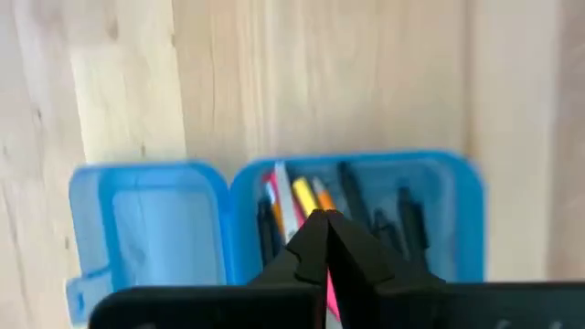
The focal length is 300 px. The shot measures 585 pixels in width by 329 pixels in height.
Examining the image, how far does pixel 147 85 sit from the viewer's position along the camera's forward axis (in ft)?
0.659

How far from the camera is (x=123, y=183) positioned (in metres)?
0.220

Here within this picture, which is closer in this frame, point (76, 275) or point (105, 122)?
point (105, 122)

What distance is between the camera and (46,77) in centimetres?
21.7

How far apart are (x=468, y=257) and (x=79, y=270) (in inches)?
11.57

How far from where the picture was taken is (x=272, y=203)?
18.8 cm

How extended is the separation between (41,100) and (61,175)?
0.188ft

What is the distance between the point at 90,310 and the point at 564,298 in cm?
31.6

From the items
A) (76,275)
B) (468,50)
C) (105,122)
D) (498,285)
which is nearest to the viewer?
(498,285)

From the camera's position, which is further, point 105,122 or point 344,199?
point 105,122

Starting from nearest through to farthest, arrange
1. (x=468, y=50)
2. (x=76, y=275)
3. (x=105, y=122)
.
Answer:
(x=468, y=50) < (x=105, y=122) < (x=76, y=275)

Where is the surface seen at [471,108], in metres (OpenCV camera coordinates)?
(0.098, -0.033, 0.163)

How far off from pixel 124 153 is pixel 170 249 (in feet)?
0.258

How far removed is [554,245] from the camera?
167mm

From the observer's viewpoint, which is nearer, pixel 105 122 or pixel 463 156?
pixel 463 156

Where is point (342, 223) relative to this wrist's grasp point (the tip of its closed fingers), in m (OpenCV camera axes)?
(0.005, -0.002, -0.017)

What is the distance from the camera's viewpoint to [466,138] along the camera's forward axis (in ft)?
0.546

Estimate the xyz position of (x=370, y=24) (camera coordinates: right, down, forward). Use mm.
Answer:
(43, -81, 166)

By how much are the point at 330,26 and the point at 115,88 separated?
15.3cm

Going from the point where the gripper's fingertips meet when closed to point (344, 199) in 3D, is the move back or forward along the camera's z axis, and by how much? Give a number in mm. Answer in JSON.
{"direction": "forward", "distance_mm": 69}

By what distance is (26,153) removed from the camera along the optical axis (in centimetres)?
23.3

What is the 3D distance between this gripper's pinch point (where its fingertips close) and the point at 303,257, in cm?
4.1

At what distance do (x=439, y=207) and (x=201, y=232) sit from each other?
157 millimetres

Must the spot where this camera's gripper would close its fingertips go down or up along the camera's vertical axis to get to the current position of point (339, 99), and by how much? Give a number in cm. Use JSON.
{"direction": "up", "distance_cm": 6.0}

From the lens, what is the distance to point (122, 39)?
0.652ft

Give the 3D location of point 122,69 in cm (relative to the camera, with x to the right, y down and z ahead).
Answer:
(-11.9, -6.7, 20.3)

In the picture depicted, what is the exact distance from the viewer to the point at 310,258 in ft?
0.227
